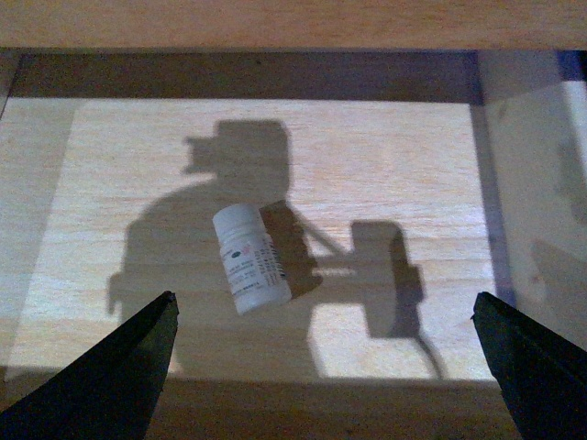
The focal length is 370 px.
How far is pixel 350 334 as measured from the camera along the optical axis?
0.651ft

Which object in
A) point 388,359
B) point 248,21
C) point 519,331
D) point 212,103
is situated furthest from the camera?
point 212,103

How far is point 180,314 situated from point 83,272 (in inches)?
2.58

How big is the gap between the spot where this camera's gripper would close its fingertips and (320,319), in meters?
0.106

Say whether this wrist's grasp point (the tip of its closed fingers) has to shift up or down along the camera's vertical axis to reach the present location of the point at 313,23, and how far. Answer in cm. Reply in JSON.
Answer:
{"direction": "up", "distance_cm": 8.9}

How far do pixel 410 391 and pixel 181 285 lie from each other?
13.7 centimetres

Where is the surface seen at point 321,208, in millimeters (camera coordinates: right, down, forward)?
(17, -10, 223)

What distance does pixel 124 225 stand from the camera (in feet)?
0.734

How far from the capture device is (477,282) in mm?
205

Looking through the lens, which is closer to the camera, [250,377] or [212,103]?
[250,377]

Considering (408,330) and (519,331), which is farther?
(408,330)

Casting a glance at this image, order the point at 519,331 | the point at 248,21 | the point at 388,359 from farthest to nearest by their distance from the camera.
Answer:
the point at 388,359 → the point at 248,21 → the point at 519,331

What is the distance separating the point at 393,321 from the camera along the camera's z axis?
20.0cm

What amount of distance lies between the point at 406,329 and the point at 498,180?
0.108 m

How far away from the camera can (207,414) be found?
18.8 cm

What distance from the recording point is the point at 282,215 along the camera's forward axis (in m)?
0.222

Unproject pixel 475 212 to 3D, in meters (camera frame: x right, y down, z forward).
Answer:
(0.109, -0.007, 0.219)

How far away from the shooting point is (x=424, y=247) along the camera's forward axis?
213mm

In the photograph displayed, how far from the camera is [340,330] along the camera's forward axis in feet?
0.653

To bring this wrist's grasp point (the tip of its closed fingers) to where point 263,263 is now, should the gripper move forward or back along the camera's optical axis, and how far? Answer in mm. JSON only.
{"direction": "forward", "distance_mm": 83}

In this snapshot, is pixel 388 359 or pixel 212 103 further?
pixel 212 103

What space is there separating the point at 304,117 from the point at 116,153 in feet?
0.417

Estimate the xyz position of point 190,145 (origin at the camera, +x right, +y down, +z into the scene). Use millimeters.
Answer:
(-68, -52, 240)

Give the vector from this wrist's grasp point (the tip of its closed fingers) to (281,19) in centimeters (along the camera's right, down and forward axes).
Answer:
(-1.2, -9.0, 2.0)

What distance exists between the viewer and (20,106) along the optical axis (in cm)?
25.6

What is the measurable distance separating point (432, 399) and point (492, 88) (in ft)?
0.622

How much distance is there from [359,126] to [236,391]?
0.177 meters
